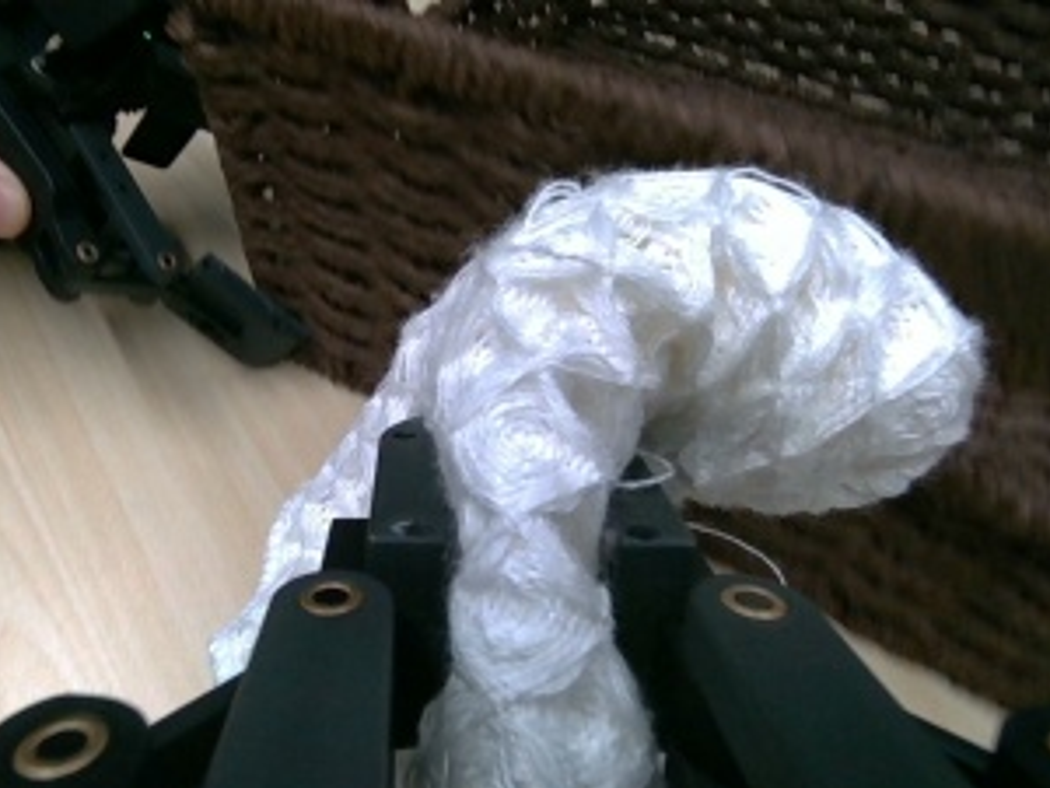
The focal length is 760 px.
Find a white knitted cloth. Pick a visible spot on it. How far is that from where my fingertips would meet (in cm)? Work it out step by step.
Where the fingertips would meet: pixel (481, 478), depth: about 11.2 cm
White knitted cloth: pixel (687, 320), depth: about 8.4 cm
Forward = object depth - fingertip depth = 8.4 - 11.2 = -2.8 cm
Right of the fingertips: about 2.1 cm
Down from the fingertips: about -2.0 cm
Total distance = sqrt(forward^2 + right^2 + down^2) = sqrt((-2.8)^2 + 2.1^2 + (-2.0)^2) = 4.0 cm
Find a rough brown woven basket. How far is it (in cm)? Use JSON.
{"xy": [960, 113], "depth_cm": 32.2}
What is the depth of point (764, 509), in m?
0.099
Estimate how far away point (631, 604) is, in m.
0.077
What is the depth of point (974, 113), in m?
0.320
